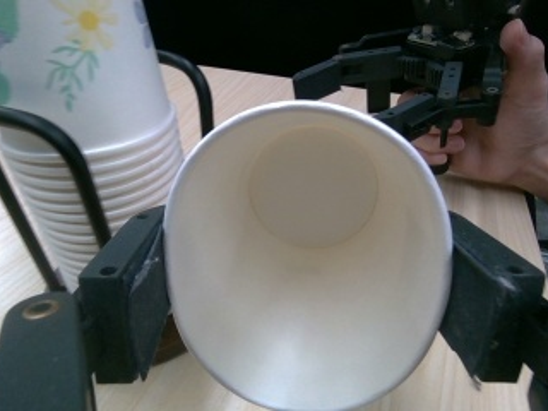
From the viewpoint of this photo, the spot at pixel (518, 77) is 26 cm away.
The spot at pixel (245, 295) appears at a camera distance of 10 cm.
Along the camera's viewing axis, the spot at pixel (35, 127) is 11 cm out.
In camera coordinates, the spot at pixel (268, 84) has a depth of 55 cm.
